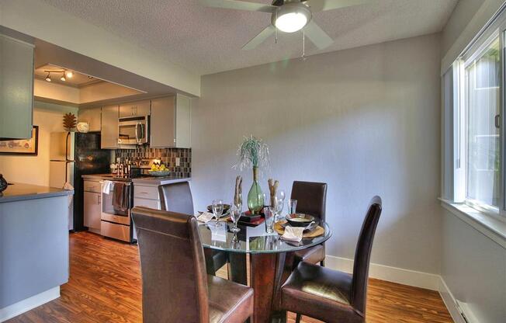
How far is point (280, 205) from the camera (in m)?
1.922
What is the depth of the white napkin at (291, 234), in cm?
153.6
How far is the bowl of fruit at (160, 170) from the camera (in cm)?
383.7
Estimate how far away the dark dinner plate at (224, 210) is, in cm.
217.1
